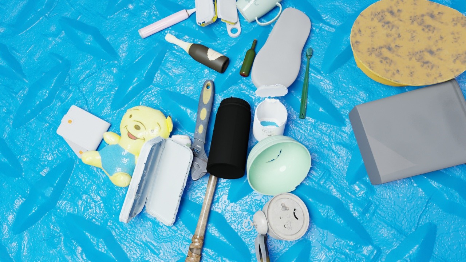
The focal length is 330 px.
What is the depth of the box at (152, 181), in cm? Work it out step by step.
Edge pixels: (153, 138), (128, 222)
Actual span across the view ≈ 20.2 cm
Span in the image = √((153 − 128)² + (222 − 138)²) = 88 px
Depth = focal length × actual span / span in the image = 330 × 20.2 / 88 = 75.8 cm
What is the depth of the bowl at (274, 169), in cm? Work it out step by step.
Edge pixels: (246, 165), (311, 165)
Actual span across the view ≈ 14.9 cm
Span in the image = 311 − 246 = 65 px
Depth = focal length × actual span / span in the image = 330 × 14.9 / 65 = 75.6 cm
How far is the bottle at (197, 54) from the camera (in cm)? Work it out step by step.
Edge pixels: (166, 35), (227, 66)
Actual span across the view ≈ 18.2 cm
Span in the image = √((227 − 166)² + (66 − 35)²) = 68 px
Depth = focal length × actual span / span in the image = 330 × 18.2 / 68 = 88.3 cm
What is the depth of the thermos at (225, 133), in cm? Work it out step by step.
Edge pixels: (236, 97), (224, 178)
Actual span across the view ≈ 19.3 cm
Span in the image = √((236 − 224)² + (178 − 97)²) = 82 px
Depth = focal length × actual span / span in the image = 330 × 19.3 / 82 = 77.7 cm
